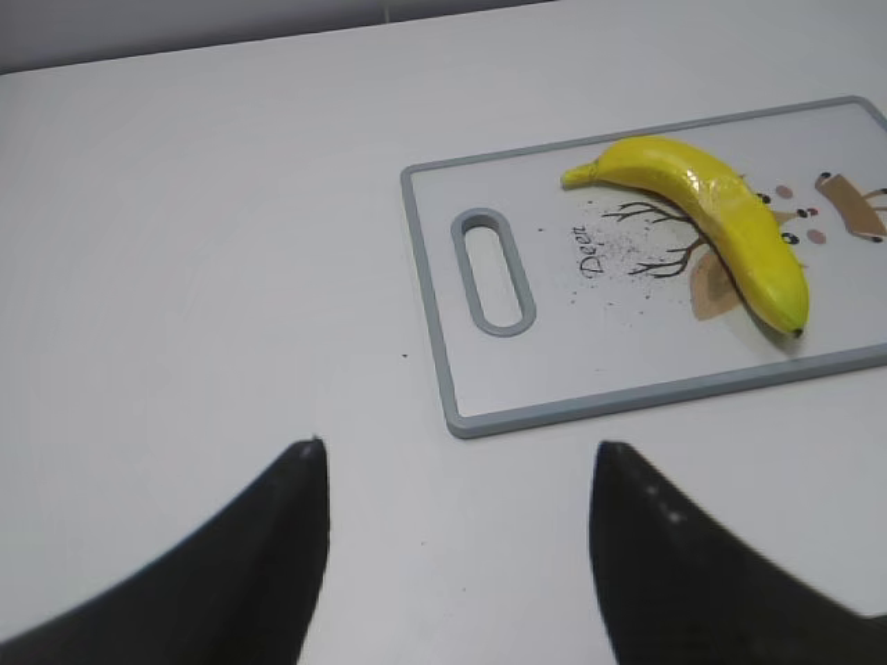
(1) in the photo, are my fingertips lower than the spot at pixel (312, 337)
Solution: yes
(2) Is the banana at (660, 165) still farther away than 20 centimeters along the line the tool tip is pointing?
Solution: yes
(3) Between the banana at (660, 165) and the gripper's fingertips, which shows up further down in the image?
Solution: the gripper's fingertips
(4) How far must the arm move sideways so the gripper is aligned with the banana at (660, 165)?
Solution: right by 0.137 meters
